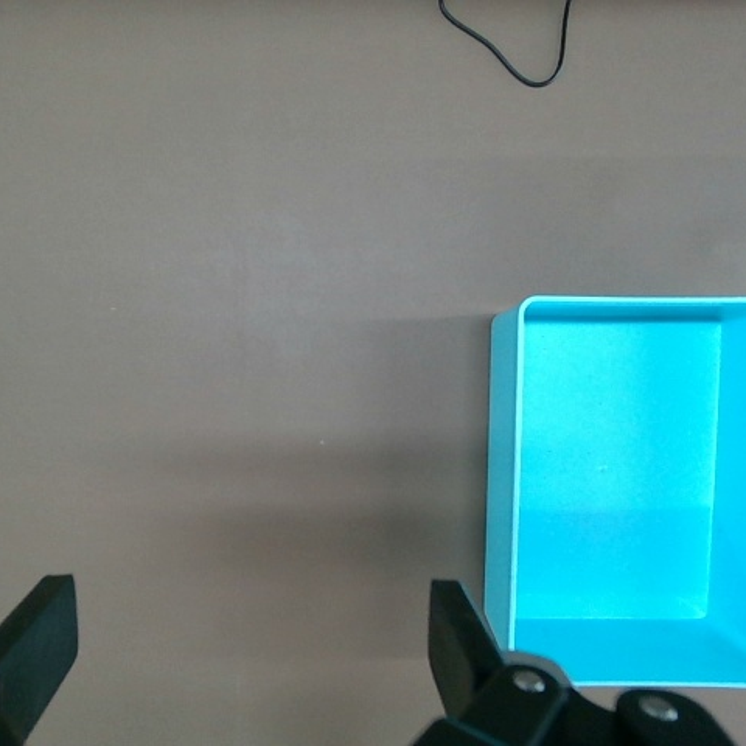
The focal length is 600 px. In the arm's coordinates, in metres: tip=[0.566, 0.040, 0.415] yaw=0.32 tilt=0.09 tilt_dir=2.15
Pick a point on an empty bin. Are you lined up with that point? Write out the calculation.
Empty bin: pixel (501, 465)
Going straight down, the gripper lands at: (294, 425)
Gap right in the picture: about 0.182 m
Gap up in the picture: about -0.030 m
Picture right, in the arm's axes = (cos(yaw), sin(yaw)) = (cos(0.32), sin(0.32)) = (0.949, 0.315)
Picture up, in the arm's axes = (-sin(yaw), cos(yaw)) = (-0.315, 0.949)
Move = gap right * picture right + gap up * picture up = 0.182 * (0.949, 0.315) + (-0.030) * (-0.315, 0.949) = (0.182, 0.029) m
Goal = tip + move = (0.566, 0.040) + (0.182, 0.029) = (0.748, 0.069) m
Length of the move = sqrt(0.182^2 + 0.029^2) = 0.184 m
Lined up (within 0.02 m)? 0.184 >= 0.02, so no
